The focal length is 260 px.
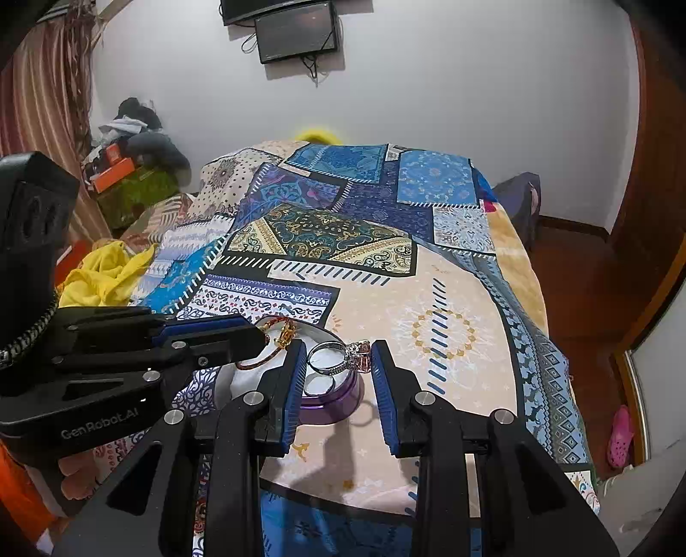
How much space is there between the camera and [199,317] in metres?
0.27

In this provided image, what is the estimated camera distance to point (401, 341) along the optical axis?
7.98 inches

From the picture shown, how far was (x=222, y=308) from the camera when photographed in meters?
0.27

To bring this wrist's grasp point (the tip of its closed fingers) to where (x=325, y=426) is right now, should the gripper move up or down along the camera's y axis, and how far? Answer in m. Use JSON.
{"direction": "down", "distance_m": 0.059}

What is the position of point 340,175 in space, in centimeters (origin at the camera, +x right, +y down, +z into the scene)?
(1.6, -28.0, 65.1)

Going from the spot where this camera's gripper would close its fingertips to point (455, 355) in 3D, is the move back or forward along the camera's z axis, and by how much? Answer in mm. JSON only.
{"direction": "forward", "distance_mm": 52}

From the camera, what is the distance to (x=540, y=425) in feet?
0.40

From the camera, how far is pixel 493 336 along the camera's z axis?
189 millimetres

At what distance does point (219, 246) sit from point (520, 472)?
1.224ft

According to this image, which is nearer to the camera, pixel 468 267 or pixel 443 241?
pixel 468 267

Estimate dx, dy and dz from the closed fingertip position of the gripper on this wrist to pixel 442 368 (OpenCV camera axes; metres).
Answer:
(0.078, 0.026, 0.046)

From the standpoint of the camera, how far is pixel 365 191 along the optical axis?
60.4 centimetres

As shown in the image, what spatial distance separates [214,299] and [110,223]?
1.76 metres

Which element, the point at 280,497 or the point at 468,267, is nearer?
the point at 280,497

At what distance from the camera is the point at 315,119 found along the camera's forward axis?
3.885 ft

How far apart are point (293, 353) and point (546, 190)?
1.75 m

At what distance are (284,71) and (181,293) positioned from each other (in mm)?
1299

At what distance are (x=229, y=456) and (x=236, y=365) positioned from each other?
145 mm

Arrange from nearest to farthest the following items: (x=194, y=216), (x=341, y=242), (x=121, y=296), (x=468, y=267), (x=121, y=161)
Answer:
(x=341, y=242) → (x=468, y=267) → (x=121, y=296) → (x=194, y=216) → (x=121, y=161)

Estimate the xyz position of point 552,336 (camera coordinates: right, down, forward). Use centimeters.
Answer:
(90.0, 22.0, 80.0)

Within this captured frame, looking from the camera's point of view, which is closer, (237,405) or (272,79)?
(237,405)

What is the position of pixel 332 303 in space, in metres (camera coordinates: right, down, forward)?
(-0.002, 0.019, 0.258)

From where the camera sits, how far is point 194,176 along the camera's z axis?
1.51 metres

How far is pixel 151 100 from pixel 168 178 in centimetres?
59.4

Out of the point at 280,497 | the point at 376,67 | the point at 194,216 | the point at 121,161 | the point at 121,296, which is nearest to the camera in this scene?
the point at 280,497

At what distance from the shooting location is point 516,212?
1.00 m

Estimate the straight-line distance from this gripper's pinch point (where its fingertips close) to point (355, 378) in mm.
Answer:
39
